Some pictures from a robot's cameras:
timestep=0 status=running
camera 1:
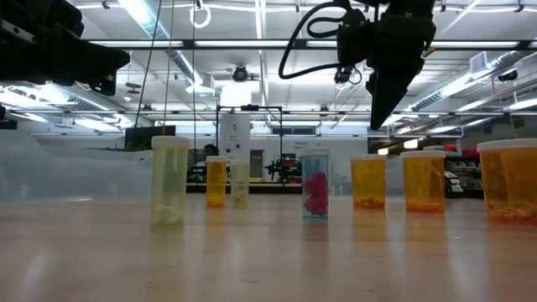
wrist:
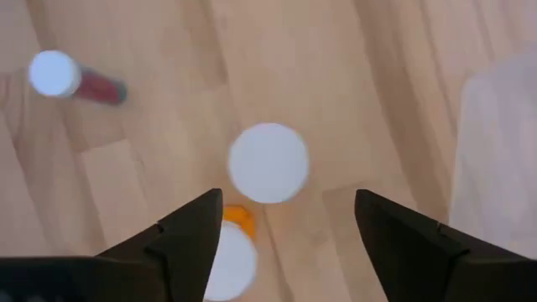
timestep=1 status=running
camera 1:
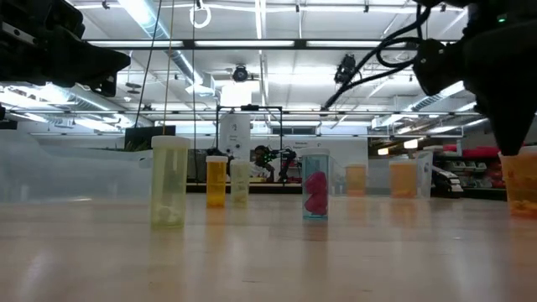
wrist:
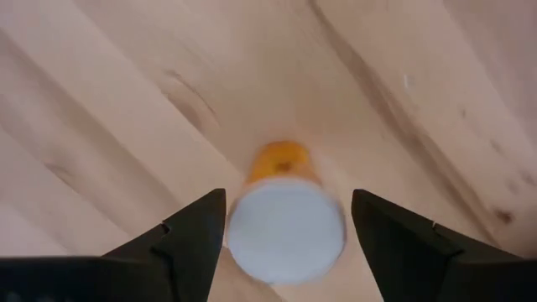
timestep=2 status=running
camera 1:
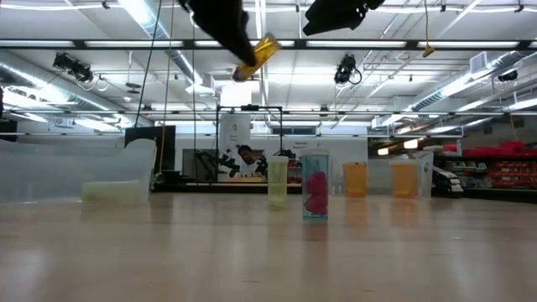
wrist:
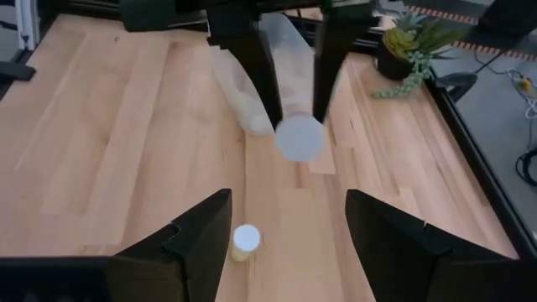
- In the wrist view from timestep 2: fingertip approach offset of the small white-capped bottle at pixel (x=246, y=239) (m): 0.121
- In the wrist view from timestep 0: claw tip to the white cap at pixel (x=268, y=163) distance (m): 0.043
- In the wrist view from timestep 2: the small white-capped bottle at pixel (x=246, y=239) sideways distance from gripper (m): left 0.031
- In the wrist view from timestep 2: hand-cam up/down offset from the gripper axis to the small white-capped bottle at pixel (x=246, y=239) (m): down 0.115
